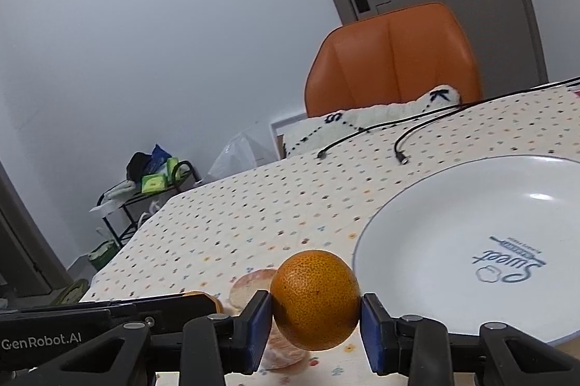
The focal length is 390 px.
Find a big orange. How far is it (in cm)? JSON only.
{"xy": [315, 299], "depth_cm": 13.1}
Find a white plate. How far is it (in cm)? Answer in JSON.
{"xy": [567, 327], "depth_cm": 15.9}
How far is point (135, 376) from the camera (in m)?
0.068
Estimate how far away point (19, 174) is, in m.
2.132
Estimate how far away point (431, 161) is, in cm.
43.1
